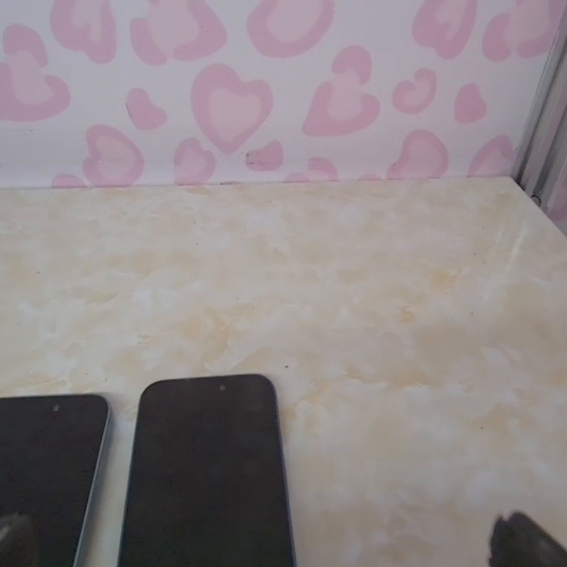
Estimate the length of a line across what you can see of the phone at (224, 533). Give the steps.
True size ≈ 7.0 cm
Opposite edges: (122, 533), (291, 533)
Size in the image = 291 - 122 = 169 px
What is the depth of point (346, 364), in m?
0.276
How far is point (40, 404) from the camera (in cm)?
24.3
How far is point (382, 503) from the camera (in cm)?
21.6
